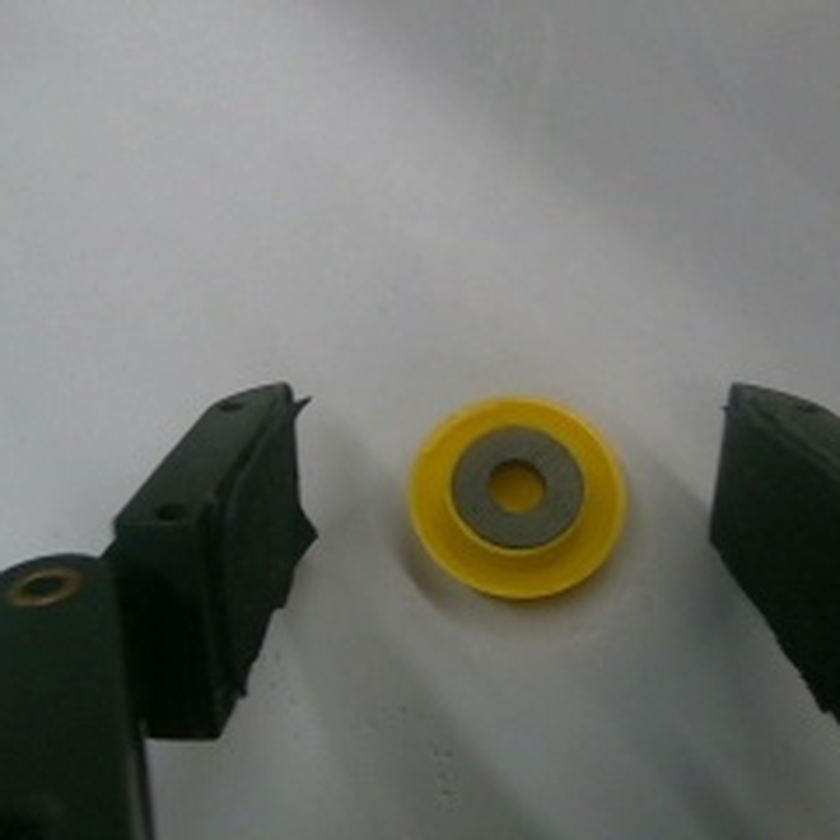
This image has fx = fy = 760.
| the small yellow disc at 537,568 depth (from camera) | 9.9 centimetres |
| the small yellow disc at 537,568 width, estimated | 2.9 centimetres |
